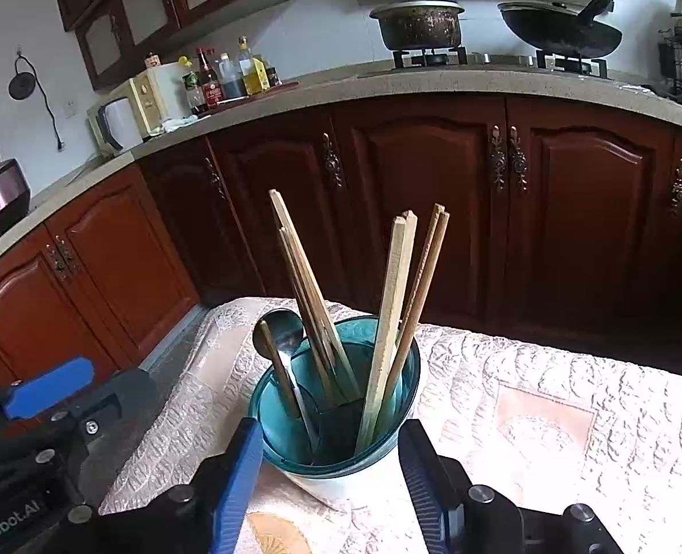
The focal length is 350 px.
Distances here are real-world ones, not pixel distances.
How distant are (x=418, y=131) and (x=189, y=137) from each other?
65.7cm

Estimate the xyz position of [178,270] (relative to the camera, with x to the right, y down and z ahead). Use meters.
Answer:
(-0.654, -0.041, 1.325)

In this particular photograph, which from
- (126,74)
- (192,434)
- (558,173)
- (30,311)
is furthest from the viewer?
(126,74)

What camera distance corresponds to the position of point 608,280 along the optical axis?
687 millimetres

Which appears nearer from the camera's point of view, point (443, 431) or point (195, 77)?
point (443, 431)

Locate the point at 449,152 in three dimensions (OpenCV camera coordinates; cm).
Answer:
(23.5, -27.8, 71.5)

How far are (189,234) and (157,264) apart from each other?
0.572 ft

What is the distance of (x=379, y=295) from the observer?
104.6 centimetres

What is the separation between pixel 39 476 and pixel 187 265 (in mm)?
1402

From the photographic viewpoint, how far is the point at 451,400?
0.298 m

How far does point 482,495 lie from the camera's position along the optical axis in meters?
0.069

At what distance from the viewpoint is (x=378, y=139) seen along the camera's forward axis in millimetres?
766

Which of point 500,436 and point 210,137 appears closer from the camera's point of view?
point 500,436

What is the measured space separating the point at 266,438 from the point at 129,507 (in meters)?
0.219

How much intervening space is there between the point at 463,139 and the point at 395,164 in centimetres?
17.2

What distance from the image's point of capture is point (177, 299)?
4.370ft

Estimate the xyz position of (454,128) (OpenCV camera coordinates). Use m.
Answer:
(0.240, -0.322, 0.678)

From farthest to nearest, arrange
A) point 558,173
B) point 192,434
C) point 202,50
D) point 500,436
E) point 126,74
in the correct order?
point 126,74, point 202,50, point 558,173, point 192,434, point 500,436

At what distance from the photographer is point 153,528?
0.165ft

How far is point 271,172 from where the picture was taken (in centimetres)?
93.1

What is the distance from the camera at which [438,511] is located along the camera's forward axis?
0.223 feet

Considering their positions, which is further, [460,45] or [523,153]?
[460,45]

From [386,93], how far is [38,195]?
1.430m
